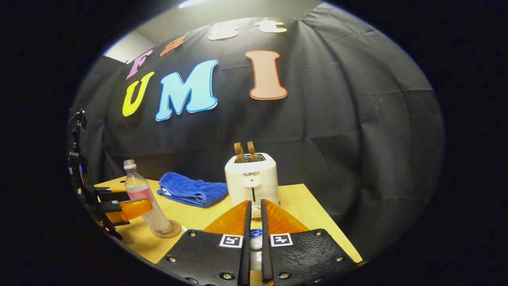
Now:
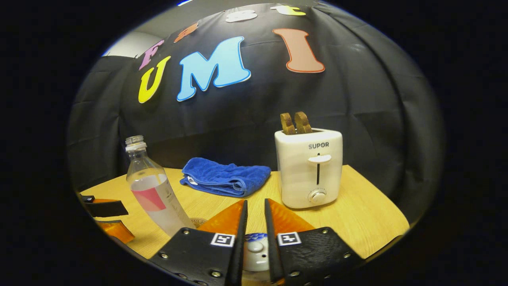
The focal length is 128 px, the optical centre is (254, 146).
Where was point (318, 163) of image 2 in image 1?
[252, 187]
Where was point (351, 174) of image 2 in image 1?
[300, 191]
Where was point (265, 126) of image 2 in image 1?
[228, 148]
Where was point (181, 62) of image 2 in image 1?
[162, 80]
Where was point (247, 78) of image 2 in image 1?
[213, 106]
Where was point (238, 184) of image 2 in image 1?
[200, 197]
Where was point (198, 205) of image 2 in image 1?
[172, 211]
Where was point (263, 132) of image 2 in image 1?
[227, 154]
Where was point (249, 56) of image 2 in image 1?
[220, 82]
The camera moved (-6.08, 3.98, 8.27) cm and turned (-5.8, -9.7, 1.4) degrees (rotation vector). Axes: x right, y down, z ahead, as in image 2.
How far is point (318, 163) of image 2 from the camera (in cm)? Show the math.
Same point in image 1: (252, 187)
Lens distortion: too large to triangulate
Estimated depth ≈ 18.5 cm
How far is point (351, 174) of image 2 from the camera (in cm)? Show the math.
Same point in image 1: (300, 191)
Lens distortion: too large to triangulate
Estimated depth ≈ 30.9 cm
